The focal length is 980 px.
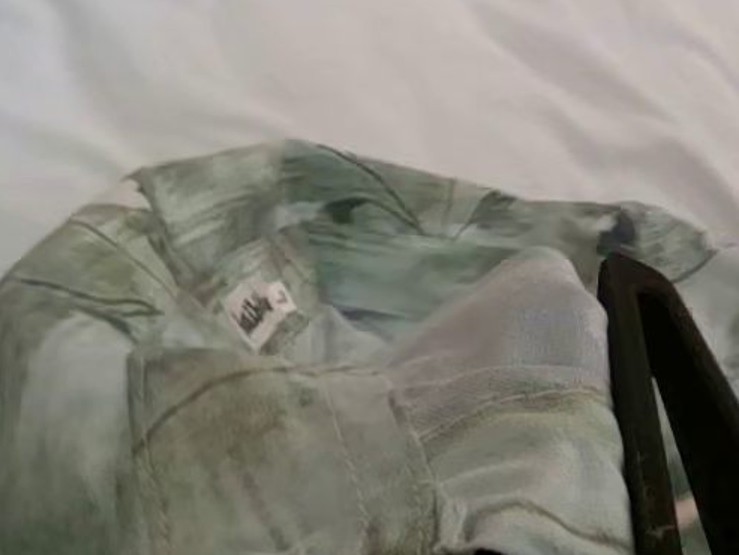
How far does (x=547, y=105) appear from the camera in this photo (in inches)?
18.07

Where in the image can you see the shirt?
[261, 438]

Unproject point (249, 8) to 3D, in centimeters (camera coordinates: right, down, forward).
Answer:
(-4.9, -11.5, 43.8)

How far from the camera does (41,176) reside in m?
0.37

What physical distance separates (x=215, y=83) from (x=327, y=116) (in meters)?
0.05

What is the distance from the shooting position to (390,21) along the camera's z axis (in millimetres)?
457

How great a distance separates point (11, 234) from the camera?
13.87 inches

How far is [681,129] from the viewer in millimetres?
473

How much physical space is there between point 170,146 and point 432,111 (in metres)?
0.12

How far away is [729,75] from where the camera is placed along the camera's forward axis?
0.50 metres

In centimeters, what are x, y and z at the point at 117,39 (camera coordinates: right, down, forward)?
(-9.8, -9.4, 41.2)

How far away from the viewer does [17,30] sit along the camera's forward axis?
401mm

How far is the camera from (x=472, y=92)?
1.480 ft
